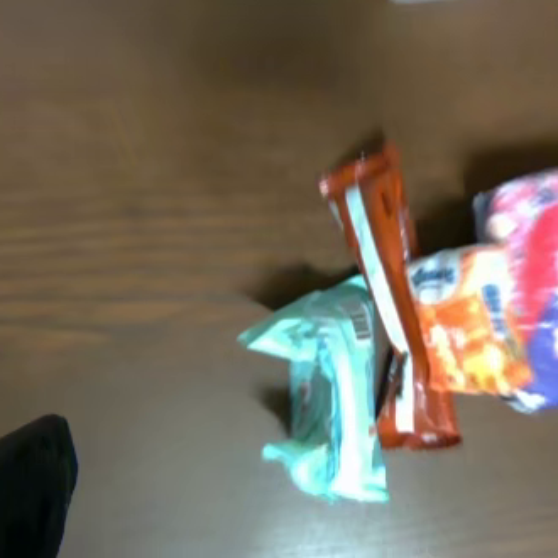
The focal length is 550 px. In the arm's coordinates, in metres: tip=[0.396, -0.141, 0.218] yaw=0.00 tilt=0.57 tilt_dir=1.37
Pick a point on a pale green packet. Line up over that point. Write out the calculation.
Pale green packet: at (322, 332)
Going straight down, the gripper lands at: (282, 357)
Gap right in the image ≈ 0.019 m
Gap up in the image ≈ 0.013 m
Image right, in the arm's axes = (cos(yaw), sin(yaw)) = (cos(0.00), sin(0.00)) = (1.000, 0.000)
Image up, in the arm's axes = (-sin(yaw), cos(yaw)) = (0.000, 1.000)
Move = gap right × image right + gap up × image up = 0.019 × (1.000, 0.000) + 0.013 × (0.000, 1.000) = (0.019, 0.013) m
Goal = tip + move = (0.396, -0.141) + (0.019, 0.013) = (0.415, -0.128) m
Distance to move = √(0.019² + 0.013²) = 0.023 m
Lined up to begin with (within 0.02 m)? 0.023 ≥ 0.02, so no
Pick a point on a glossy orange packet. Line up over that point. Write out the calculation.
Glossy orange packet: at (364, 185)
Going straight down, the gripper lands at: (282, 357)
Gap right in the image ≈ 0.045 m
Gap up in the image ≈ 0.096 m
Image right, in the arm's axes = (cos(yaw), sin(yaw)) = (cos(0.00), sin(0.00)) = (1.000, 0.000)
Image up, in the arm's axes = (-sin(yaw), cos(yaw)) = (0.000, 1.000)
Move = gap right × image right + gap up × image up = 0.045 × (1.000, 0.000) + 0.096 × (0.000, 1.000) = (0.045, 0.096) m
Goal = tip + move = (0.396, -0.141) + (0.045, 0.096) = (0.441, -0.045) m
Distance to move = √(0.045² + 0.096²) = 0.106 m
Lined up to begin with (within 0.02 m)? 0.106 ≥ 0.02, so no
